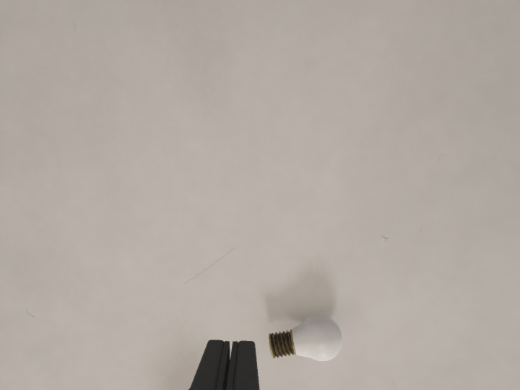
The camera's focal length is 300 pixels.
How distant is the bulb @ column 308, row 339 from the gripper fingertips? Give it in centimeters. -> The gap is 7.2 centimeters.
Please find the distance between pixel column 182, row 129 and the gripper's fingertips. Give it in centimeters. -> It's 11.2 centimeters.
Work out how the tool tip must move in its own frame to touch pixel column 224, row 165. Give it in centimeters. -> Move the gripper 1.0 centimeters left, 5.9 centimeters up and 7.4 centimeters forward.
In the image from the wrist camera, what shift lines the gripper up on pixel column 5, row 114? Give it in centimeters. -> 12.5 centimeters left and 8.5 centimeters up.
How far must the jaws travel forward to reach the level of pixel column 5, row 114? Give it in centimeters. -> Approximately 7.5 centimeters.
